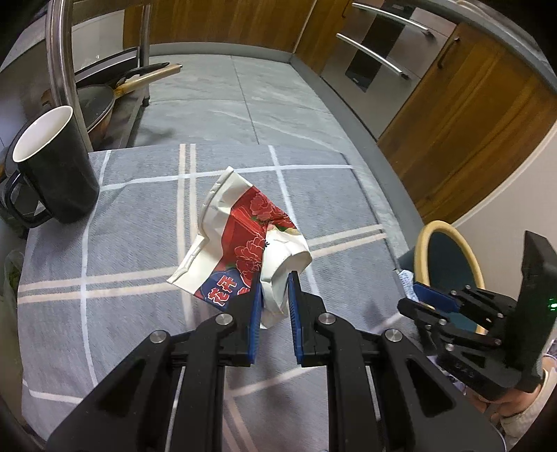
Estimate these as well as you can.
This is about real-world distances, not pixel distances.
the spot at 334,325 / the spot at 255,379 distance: 5.3 inches
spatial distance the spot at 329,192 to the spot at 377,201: 19.0 inches
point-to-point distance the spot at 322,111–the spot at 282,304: 40.7 inches
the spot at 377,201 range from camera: 27.1 inches
